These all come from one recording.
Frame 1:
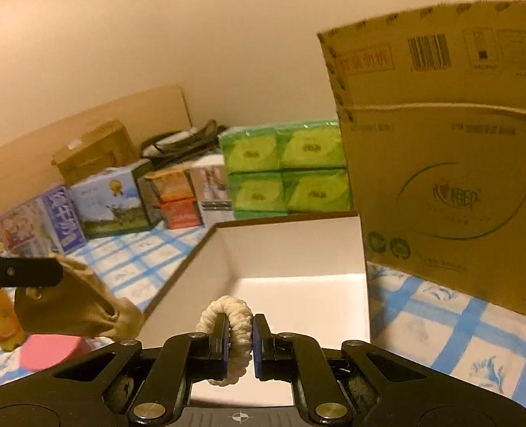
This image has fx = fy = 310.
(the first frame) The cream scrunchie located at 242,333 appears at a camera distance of 0.114 metres.
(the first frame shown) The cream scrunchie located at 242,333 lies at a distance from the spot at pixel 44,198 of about 1.000 metres.
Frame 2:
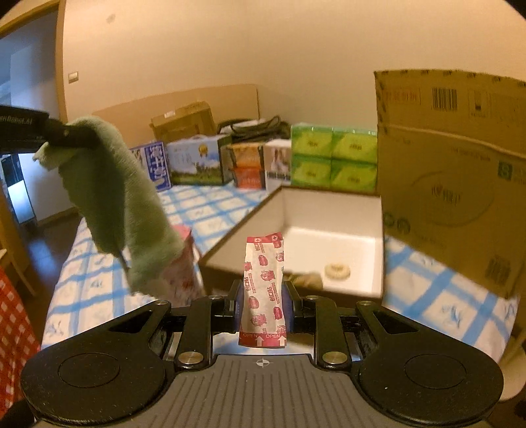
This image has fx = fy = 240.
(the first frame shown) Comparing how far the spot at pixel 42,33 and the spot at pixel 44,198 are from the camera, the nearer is the spot at pixel 44,198.
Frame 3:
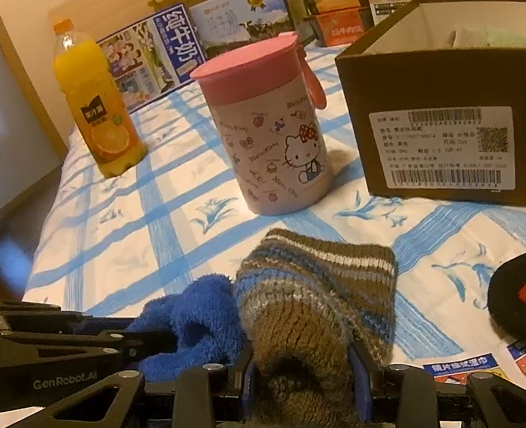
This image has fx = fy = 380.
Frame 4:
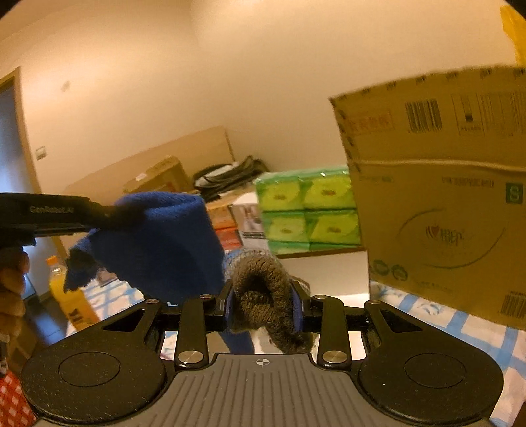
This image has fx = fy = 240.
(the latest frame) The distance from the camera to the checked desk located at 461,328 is 0.291 metres.
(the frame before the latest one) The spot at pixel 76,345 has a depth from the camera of 0.159 metres.
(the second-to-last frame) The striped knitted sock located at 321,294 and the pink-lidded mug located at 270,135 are 0.183 metres apart.
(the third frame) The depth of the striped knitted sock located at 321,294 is 0.137 metres.
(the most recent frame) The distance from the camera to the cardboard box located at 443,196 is 0.293 metres.
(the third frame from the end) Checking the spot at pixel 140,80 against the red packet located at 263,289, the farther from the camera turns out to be the spot at pixel 140,80.
